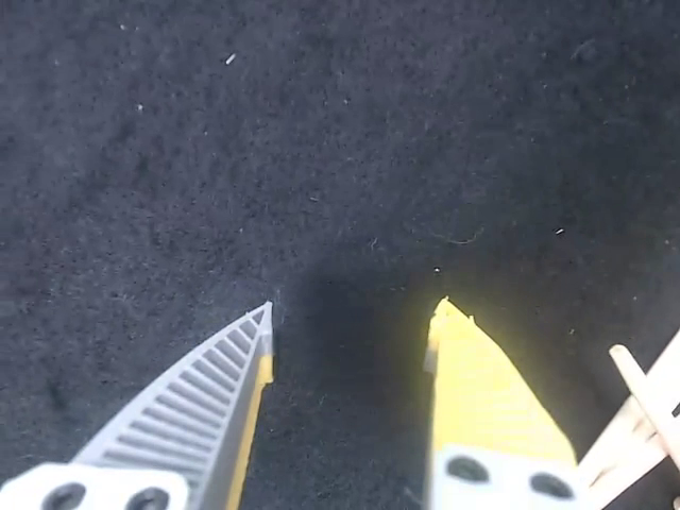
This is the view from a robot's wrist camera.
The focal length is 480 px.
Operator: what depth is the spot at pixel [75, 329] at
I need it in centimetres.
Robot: 14.2 centimetres.
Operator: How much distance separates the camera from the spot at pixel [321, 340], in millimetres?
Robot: 142 millimetres.
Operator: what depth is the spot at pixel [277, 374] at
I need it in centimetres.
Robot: 14.5 centimetres.
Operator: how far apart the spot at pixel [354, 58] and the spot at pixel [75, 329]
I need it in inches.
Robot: 4.3 inches.
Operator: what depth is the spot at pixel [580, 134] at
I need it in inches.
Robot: 5.0 inches.
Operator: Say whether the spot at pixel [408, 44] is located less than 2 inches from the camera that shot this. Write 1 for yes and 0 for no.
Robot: 0
